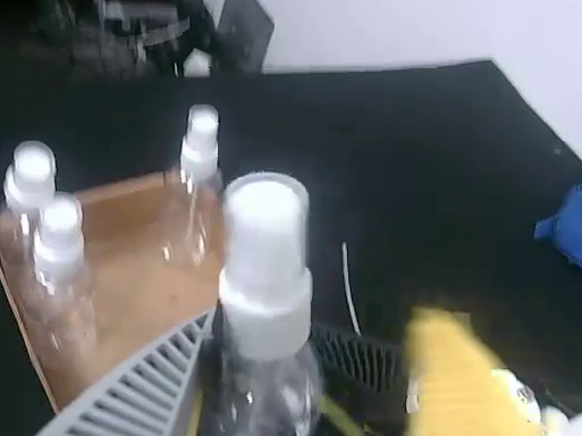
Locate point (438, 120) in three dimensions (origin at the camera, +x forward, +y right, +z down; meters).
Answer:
(0.674, 0.190, -0.125)

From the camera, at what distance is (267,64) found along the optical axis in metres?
1.378

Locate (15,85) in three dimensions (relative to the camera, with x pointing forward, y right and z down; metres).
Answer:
(0.509, -0.273, -0.131)

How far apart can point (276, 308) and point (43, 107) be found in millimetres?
473

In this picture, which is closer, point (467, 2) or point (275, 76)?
point (275, 76)

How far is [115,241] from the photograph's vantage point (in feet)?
1.404

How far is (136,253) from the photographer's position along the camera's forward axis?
0.427 metres

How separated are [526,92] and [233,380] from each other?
0.764 metres

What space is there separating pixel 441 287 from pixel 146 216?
28.1 cm

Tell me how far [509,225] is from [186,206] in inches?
14.61

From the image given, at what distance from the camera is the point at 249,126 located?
22.39 inches

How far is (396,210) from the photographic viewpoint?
1.797ft

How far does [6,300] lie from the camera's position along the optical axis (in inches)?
14.58

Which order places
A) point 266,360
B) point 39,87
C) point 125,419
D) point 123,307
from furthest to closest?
point 39,87 > point 123,307 > point 266,360 > point 125,419

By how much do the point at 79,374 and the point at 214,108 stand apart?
0.322m

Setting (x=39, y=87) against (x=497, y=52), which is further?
(x=497, y=52)

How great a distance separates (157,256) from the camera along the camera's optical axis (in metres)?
0.429

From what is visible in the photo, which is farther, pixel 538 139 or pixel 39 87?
pixel 538 139

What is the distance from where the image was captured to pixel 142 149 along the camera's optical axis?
1.648 feet

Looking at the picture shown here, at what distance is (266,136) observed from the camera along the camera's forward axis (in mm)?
565

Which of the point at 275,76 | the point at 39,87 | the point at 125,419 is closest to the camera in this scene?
the point at 125,419

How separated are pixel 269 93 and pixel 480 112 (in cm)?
29.8

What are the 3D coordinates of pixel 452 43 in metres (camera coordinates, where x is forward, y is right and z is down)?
(0.860, 0.263, -0.285)
